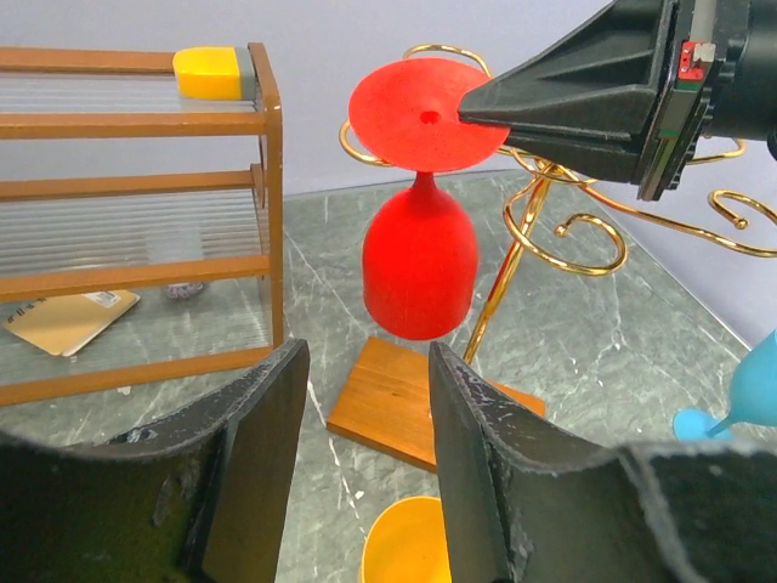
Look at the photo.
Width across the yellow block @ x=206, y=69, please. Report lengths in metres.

Best guess: 0.042 m.

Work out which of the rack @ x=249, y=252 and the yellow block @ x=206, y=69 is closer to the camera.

The yellow block, it seems.

